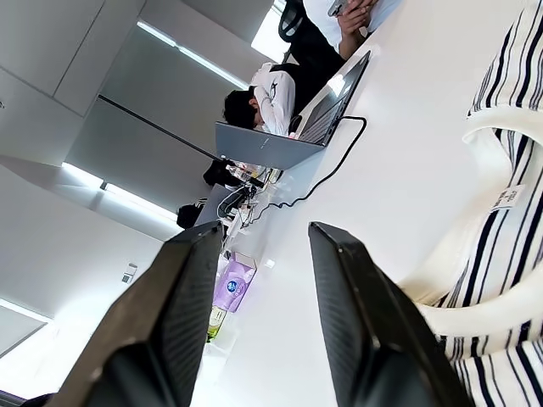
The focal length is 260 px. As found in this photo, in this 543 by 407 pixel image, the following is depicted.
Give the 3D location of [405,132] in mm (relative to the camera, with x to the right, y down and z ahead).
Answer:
(162, -104, 315)

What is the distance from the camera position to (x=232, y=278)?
63.9 centimetres

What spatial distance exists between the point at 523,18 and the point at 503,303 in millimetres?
247

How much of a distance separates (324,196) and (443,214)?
0.27 metres

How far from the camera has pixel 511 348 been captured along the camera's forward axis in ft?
0.40

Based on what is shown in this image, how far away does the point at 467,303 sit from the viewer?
0.15 metres

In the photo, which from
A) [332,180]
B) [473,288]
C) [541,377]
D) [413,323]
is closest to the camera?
[413,323]

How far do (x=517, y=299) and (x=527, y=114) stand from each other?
129mm

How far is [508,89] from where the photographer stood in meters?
0.19

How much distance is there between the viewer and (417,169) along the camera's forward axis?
0.26 meters

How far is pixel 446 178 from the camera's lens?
218 millimetres

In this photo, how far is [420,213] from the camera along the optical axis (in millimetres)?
228

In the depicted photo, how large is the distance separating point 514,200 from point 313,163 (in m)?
0.52

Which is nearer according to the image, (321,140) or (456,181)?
(456,181)

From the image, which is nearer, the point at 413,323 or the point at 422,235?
the point at 413,323

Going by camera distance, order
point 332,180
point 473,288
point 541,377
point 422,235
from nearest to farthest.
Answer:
point 541,377 → point 473,288 → point 422,235 → point 332,180

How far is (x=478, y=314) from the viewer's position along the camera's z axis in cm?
14.0

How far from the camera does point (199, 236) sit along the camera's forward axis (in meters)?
0.08

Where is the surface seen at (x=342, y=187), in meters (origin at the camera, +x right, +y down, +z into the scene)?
(0.111, -0.047, 0.411)

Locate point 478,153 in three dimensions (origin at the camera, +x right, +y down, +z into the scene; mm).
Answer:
(159, -50, 199)

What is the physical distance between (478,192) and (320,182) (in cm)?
35.0

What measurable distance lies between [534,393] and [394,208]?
182mm

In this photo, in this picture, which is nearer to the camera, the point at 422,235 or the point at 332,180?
the point at 422,235
